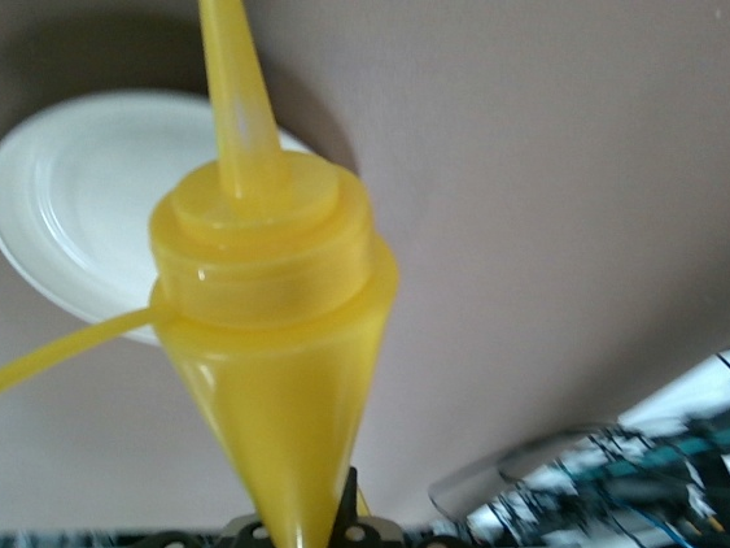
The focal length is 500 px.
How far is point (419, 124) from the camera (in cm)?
24.3
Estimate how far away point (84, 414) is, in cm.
48.4
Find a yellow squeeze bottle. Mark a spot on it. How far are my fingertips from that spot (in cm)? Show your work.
Where the fingertips would meet: at (324, 496), depth ≈ 16.4 cm
Yellow squeeze bottle: at (278, 282), depth ≈ 9.1 cm
Ahead = object depth - fingertip depth = 9.1 - 16.4 = -7.3 cm
Right of the fingertips ≈ -0.4 cm
Down from the fingertips ≈ -6.5 cm
Distance = √(ahead² + right² + down²) = √((-7.3)² + (-0.4)² + (-6.5)²) = 9.8 cm
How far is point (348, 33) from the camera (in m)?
0.21
